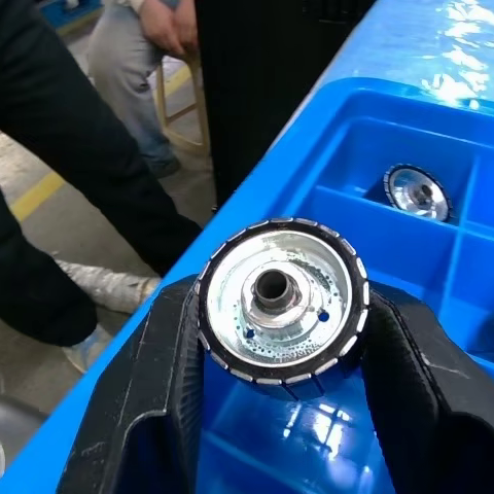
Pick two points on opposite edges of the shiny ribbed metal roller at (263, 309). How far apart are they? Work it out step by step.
Actual size ≈ 3.5 cm
Opposite edges: (199, 309), (367, 309)
Apparent size = 367 - 199 = 168 px
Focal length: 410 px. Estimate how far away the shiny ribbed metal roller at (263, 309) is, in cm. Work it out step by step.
Depth = focal length · actual size / apparent size = 410 · 3.5 / 168 = 8.5 cm
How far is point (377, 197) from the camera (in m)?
0.176
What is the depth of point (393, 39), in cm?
34.9
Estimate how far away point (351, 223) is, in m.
0.157
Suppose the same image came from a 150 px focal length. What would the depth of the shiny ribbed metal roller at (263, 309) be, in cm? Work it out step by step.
Depth = focal length · actual size / apparent size = 150 · 3.5 / 168 = 3.1 cm
